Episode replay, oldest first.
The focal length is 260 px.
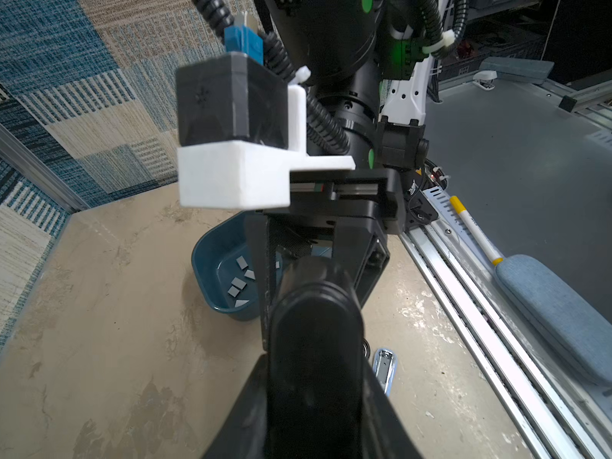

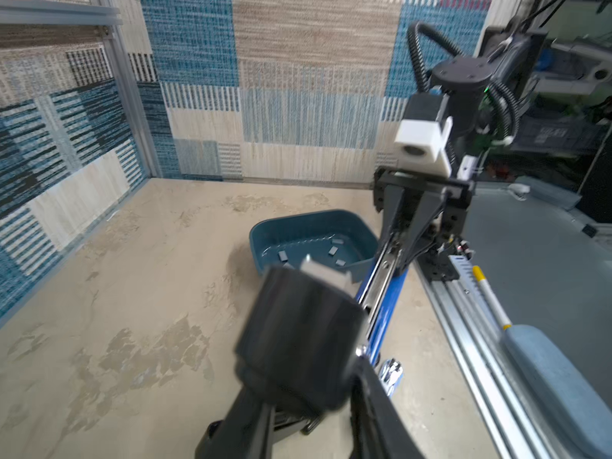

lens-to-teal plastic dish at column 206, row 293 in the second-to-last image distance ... 15.0 inches.
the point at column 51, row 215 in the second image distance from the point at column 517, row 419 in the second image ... 33.8 inches.
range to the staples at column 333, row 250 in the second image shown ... 22.5 inches.
